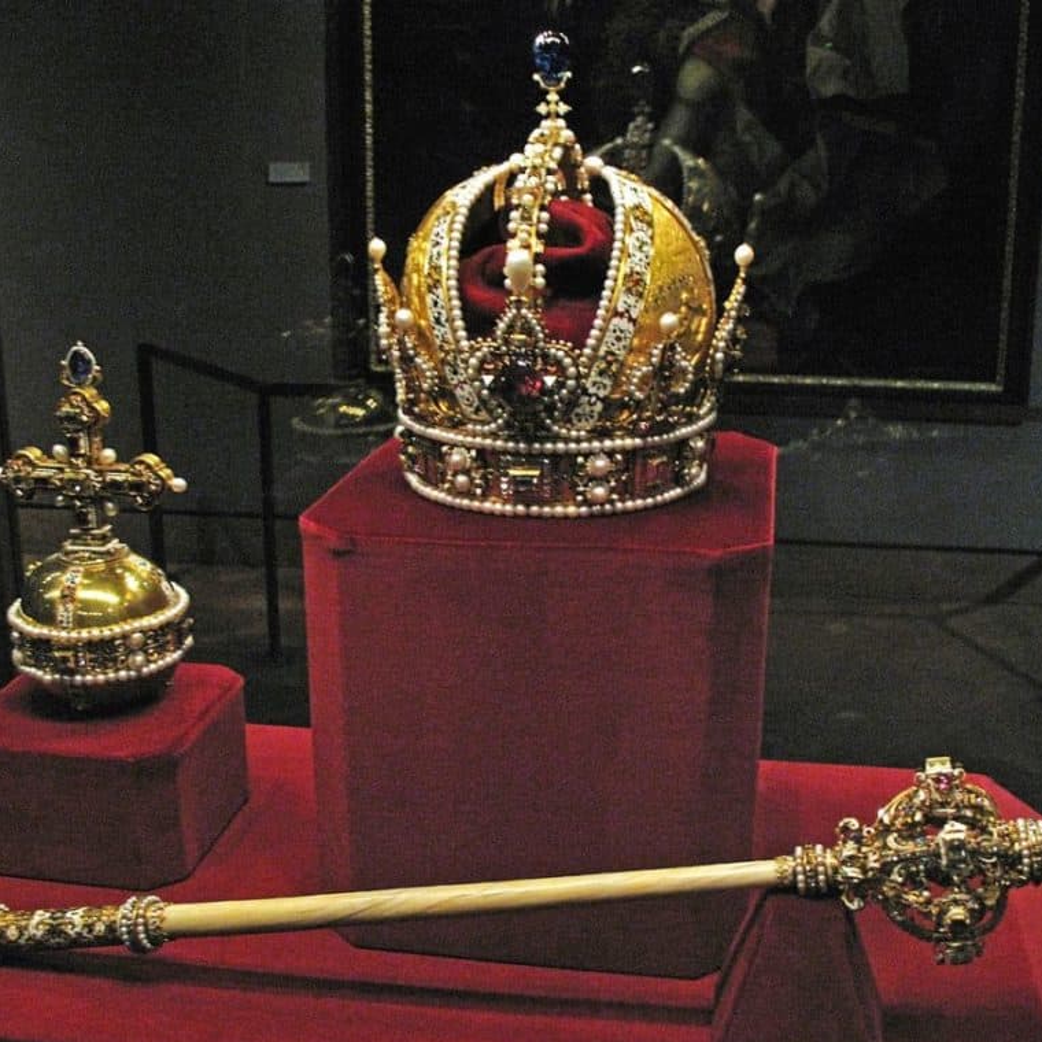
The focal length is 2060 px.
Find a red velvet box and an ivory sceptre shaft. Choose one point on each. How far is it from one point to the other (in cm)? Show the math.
Red velvet box: at (540, 704), depth ~ 121.7 cm
Ivory sceptre shaft: at (458, 897), depth ~ 120.8 cm
Gap across the image ~ 12.3 cm
Depth gap = 121.7 - 120.8 = 0.9 cm
Distance = sqrt(gap across the image**2 + depth gap**2) = sqrt(12.3**2 + 0.9**2) = 12.3 cm
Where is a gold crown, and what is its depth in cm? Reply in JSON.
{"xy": [529, 359], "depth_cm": 121.0}
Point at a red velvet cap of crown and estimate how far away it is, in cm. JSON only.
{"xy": [562, 274], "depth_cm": 125.8}
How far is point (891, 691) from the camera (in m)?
1.755
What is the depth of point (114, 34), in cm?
155.6
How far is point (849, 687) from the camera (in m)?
1.763
